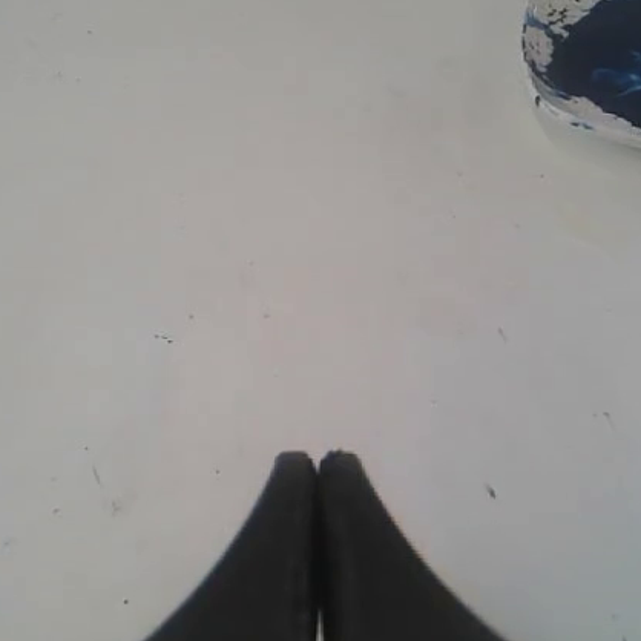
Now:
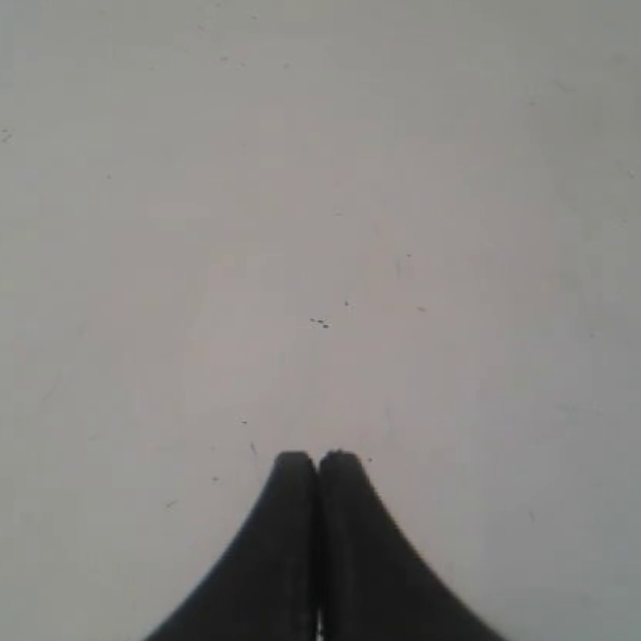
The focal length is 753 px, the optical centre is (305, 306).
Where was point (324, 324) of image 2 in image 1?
[169, 339]
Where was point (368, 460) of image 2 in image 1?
[216, 474]
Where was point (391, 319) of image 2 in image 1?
[237, 329]
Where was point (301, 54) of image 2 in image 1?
[139, 66]
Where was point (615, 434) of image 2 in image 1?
[450, 421]
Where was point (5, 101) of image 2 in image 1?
out of view
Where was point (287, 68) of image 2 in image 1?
[125, 81]
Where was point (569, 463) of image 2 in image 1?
[409, 454]
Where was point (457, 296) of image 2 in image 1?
[301, 300]
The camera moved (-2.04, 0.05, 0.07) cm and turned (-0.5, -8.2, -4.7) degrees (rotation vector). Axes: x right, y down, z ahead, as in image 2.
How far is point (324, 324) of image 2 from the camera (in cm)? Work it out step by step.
In image 1: (169, 339)
Lens distortion: small
With the camera's turn undone = (169, 339) rotated by (0.5, 8.2, 4.7) degrees = (276, 325)
Shift in x = 276 - 324 = -48 px
Pixels from centre = 276 - 305 = -29 px
Depth = (focal length × move right - pixels from centre × move ahead) / shift = (753 × (-2.04) - (-29) × 0.07) / (-48) = (-1536.12 - (-2.03)) / (-48) = -1534.09 / (-48) = 32.0 cm
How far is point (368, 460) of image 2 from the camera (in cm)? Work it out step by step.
In image 1: (216, 474)
Lens distortion: small
With the camera's turn undone = (216, 474) rotated by (0.5, 8.2, 4.7) degrees = (311, 462)
Shift in x = 311 - 368 = -57 px
Pixels from centre = 311 - 305 = 6 px
Depth = (focal length × move right - pixels from centre × move ahead) / shift = (753 × (-2.04) - 6 × 0.07) / (-57) = (-1536.12 - 0.42) / (-57) = -1536.54 / (-57) = 27.0 cm
